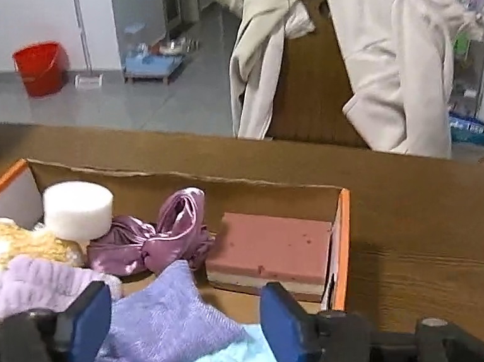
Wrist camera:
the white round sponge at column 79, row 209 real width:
6.1 centimeters
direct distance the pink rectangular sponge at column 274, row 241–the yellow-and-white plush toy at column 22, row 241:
21.9 centimeters
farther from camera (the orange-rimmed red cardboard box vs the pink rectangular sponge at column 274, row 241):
the pink rectangular sponge
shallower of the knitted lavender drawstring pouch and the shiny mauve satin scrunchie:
the knitted lavender drawstring pouch
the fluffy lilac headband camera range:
34.9 centimeters
